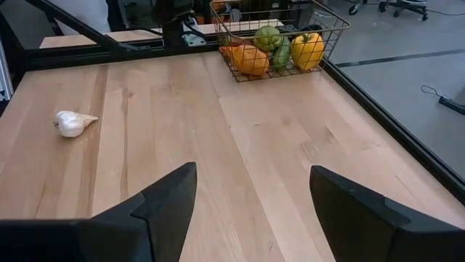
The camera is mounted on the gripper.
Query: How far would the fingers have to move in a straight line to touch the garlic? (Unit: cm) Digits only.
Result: 41.1
